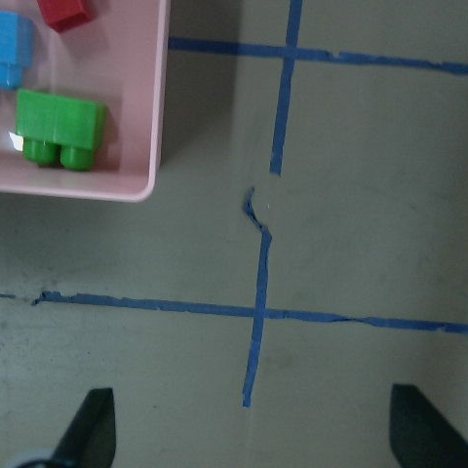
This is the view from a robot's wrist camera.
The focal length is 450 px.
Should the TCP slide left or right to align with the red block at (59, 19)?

My answer: left.

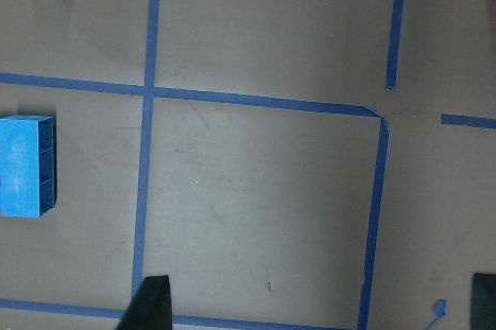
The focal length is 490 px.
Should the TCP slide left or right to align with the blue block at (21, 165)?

My answer: left.

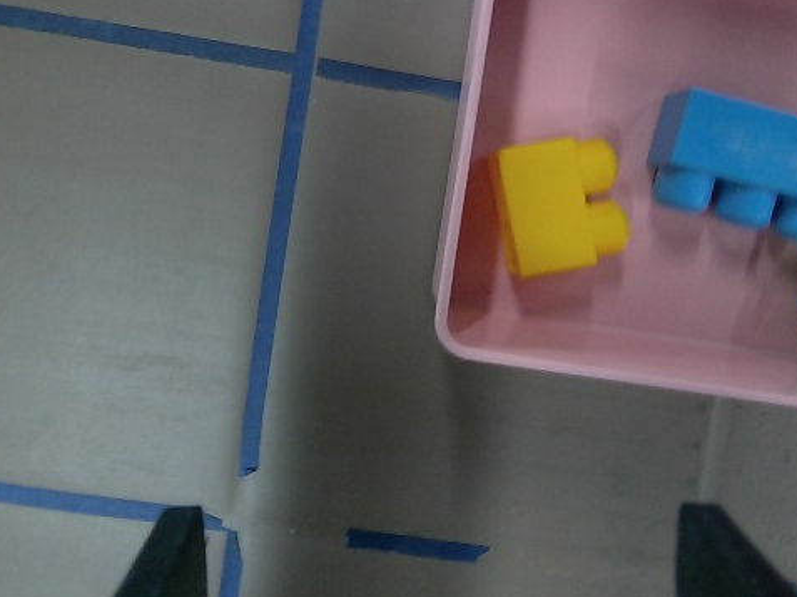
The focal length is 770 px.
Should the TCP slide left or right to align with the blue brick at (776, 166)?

My answer: right.

